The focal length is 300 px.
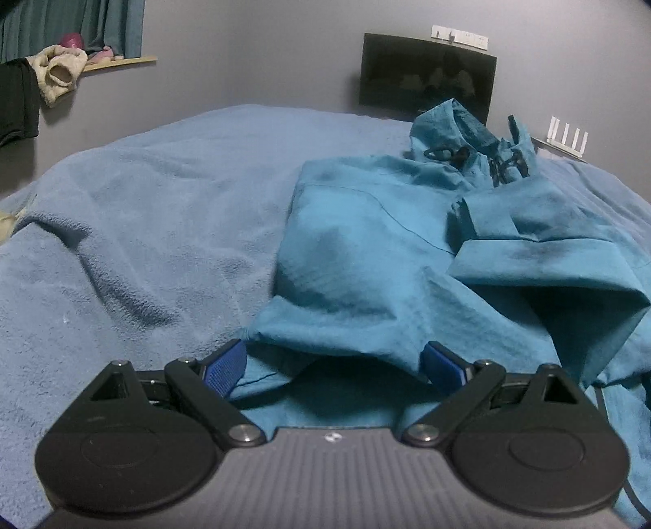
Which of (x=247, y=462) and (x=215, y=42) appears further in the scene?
(x=215, y=42)

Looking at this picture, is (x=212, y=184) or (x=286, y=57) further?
(x=286, y=57)

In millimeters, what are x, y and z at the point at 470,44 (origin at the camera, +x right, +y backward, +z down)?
(937, -1495, -1602)

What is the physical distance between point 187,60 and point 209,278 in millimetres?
2327

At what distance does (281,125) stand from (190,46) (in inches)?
72.99

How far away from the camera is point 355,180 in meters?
0.362

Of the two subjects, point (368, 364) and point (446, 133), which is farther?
point (446, 133)

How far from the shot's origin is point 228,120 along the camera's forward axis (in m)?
0.705

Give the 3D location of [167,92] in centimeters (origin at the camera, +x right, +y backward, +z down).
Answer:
(-116.7, -159.6, -127.6)

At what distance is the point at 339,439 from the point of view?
0.061 metres

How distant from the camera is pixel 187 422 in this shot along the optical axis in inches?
2.38

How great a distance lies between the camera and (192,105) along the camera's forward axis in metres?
1.864

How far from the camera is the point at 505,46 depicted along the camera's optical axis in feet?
4.614

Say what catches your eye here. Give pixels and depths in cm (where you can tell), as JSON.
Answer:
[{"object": "white router", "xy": [566, 149], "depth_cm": 157.2}, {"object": "black monitor", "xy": [427, 77], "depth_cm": 156.4}, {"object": "light blue blanket", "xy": [163, 204], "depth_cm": 29.1}, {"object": "wooden shelf", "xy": [122, 63], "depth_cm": 112.4}, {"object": "teal hooded jacket", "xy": [387, 244]}]

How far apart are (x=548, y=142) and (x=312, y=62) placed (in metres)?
1.841

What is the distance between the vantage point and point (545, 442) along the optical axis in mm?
48

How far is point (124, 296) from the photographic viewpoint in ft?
0.611

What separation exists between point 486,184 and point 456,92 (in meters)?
1.617
